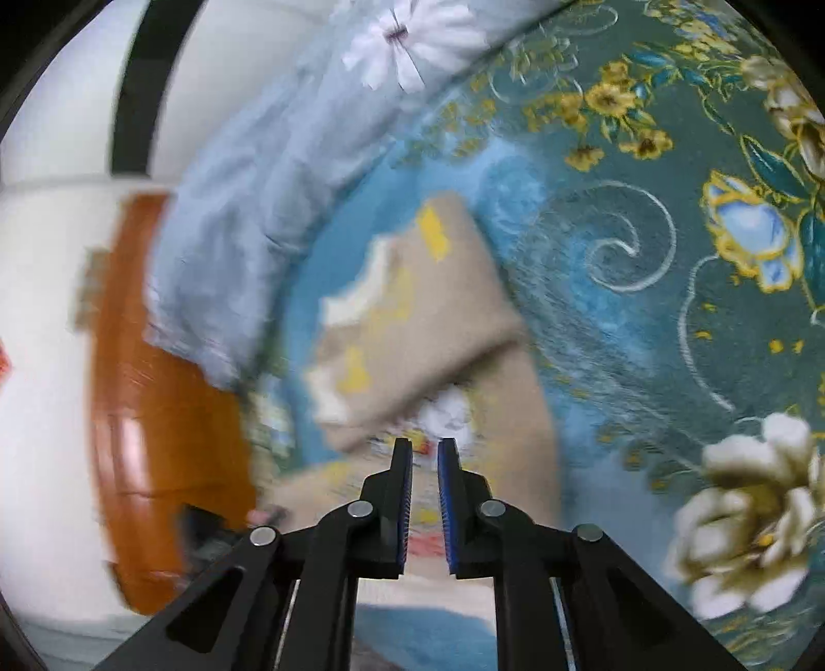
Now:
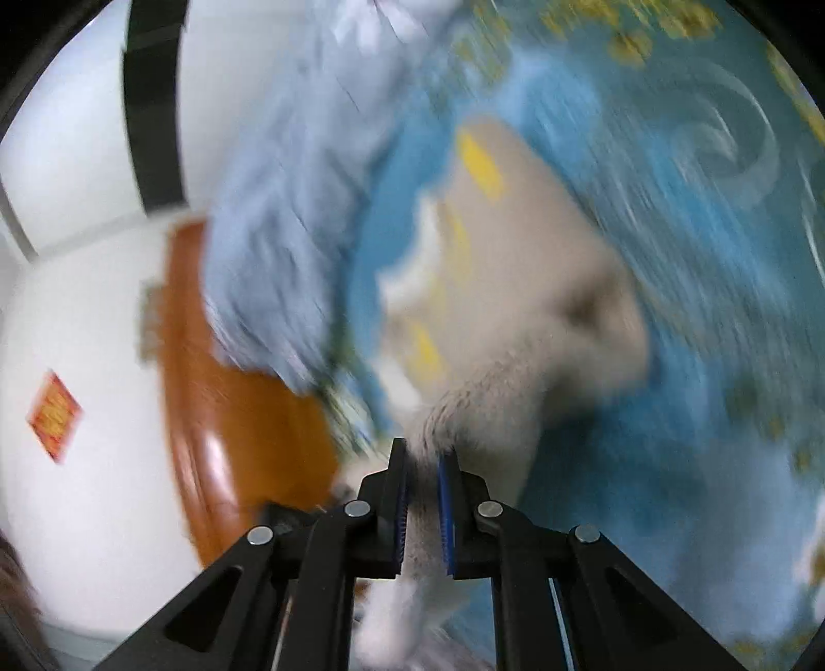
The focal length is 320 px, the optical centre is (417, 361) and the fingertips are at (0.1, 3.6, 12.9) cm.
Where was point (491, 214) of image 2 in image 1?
[434, 270]
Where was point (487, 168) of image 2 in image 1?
[438, 231]
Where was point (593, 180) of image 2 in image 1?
[518, 262]
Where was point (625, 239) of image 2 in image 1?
[532, 311]
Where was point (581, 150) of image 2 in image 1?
[516, 234]
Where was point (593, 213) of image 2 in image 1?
[512, 287]
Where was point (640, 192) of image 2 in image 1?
[552, 278]
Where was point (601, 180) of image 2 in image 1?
[524, 263]
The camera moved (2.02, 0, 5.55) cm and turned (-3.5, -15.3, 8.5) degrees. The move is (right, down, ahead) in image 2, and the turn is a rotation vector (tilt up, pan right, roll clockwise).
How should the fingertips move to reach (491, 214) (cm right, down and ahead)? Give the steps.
Match in image 1: (434, 270)
Lens distortion: too large to triangulate
Depth ≈ 19.8 cm
Right of the camera ≈ 5.0 cm
Down from the camera ≈ -10.0 cm
From the fingertips = (right, down, depth) - fingertips = (5.0, -10.0, 19.8) - (0.1, 3.6, 12.9) = (4.9, -13.6, 6.9) cm
Between the fingers? no
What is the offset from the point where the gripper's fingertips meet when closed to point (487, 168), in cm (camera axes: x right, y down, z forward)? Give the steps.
Match in image 1: (438, 231)
Lens distortion: too large to triangulate
Depth ≈ 19.2 cm
Right of the camera ≈ 4.9 cm
Down from the camera ≈ -13.7 cm
From the fingertips = (right, down, depth) - fingertips = (4.9, -13.7, 19.2) - (0.1, 3.6, 12.9) = (4.8, -17.3, 6.3) cm
Between the fingers? no
